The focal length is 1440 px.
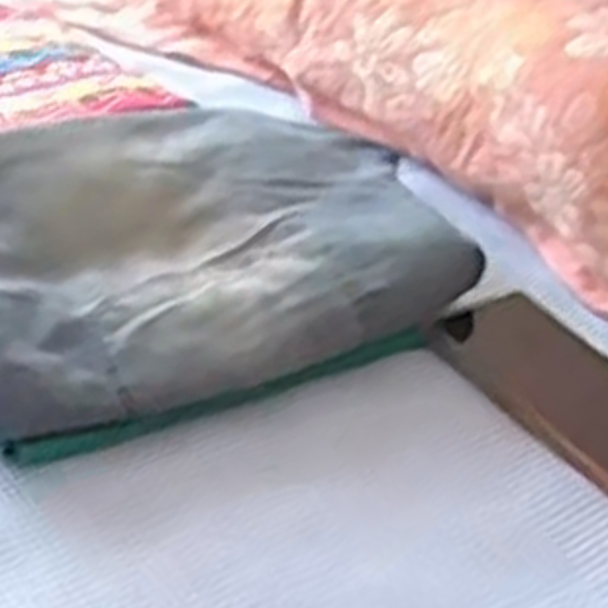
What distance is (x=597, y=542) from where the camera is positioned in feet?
2.413

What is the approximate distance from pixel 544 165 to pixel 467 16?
0.487ft

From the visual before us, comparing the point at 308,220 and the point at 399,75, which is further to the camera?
the point at 399,75

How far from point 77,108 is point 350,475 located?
1.130 feet

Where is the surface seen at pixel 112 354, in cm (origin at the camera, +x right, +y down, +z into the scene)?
(-10.0, 2.6, 77.7)

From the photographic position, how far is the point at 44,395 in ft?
2.453

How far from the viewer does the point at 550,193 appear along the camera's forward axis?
0.952 m

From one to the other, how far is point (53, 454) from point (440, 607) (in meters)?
0.210

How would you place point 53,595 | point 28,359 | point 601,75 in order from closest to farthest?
point 53,595 < point 28,359 < point 601,75

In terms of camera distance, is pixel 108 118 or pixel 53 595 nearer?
pixel 53 595

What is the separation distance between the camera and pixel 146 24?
1.236 m

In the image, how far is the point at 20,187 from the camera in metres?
0.872

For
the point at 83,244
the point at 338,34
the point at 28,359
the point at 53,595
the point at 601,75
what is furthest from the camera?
the point at 338,34

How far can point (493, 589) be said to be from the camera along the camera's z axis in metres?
0.697

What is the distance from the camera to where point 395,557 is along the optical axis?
0.711m

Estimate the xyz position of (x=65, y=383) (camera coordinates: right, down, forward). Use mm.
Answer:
(-120, 40, 753)

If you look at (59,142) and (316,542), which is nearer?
(316,542)

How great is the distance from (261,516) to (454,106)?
0.403 m

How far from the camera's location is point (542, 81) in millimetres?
974

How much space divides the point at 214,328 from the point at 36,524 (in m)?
0.148

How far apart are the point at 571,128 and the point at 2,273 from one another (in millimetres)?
383

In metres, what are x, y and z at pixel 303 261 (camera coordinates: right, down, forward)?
(0.000, -0.025, 0.845)

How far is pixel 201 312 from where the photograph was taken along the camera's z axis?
2.654 ft
